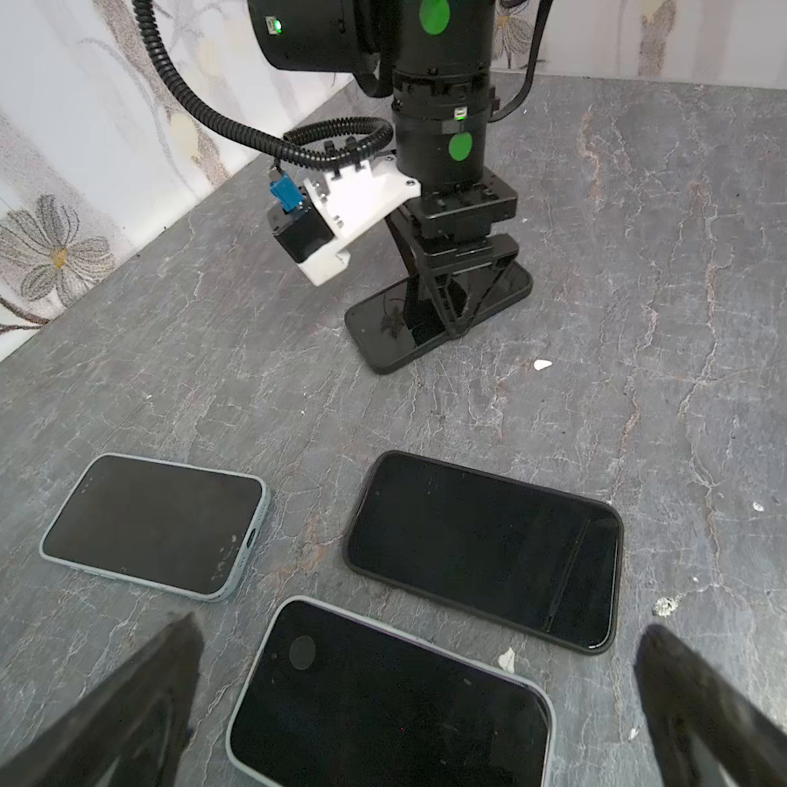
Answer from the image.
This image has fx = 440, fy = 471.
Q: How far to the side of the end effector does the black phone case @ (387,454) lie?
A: 0.017 m left
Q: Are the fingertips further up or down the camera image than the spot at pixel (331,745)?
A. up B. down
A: A. up
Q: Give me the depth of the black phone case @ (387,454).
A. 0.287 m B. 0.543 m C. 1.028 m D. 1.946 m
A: A. 0.287 m
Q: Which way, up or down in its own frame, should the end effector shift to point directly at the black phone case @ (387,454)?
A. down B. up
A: A. down
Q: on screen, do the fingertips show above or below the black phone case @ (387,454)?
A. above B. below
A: B. below
